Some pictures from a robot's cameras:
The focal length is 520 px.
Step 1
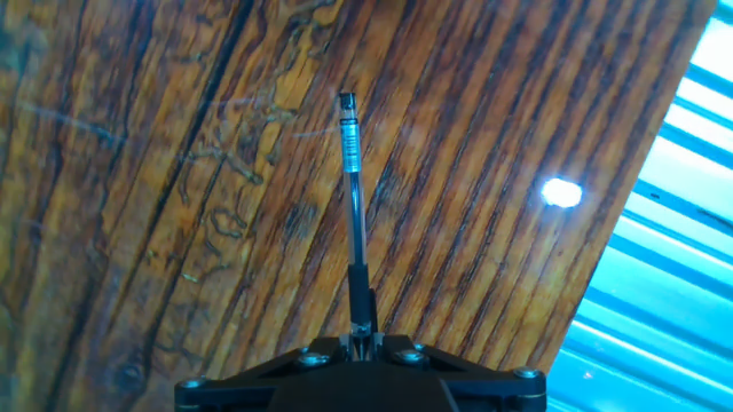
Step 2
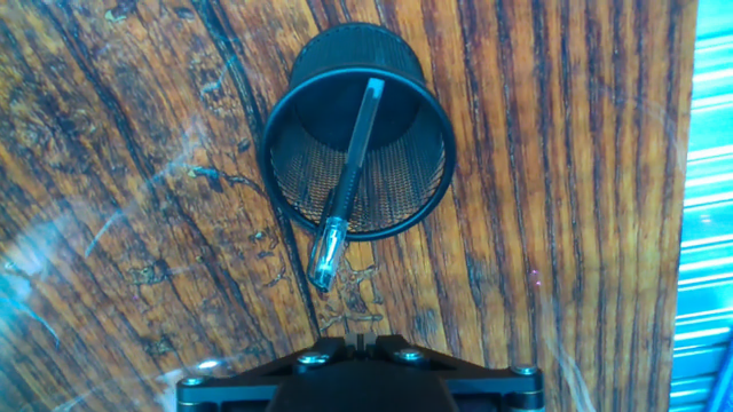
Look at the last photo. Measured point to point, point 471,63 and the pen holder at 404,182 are 8.4 cm apart.
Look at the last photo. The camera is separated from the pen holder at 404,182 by 30.1 cm.
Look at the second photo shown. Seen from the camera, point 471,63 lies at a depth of 31.2 cm.
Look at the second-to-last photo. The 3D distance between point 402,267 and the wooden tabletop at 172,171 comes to 17.2 cm.
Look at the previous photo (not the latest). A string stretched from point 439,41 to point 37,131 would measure 27.9 cm.
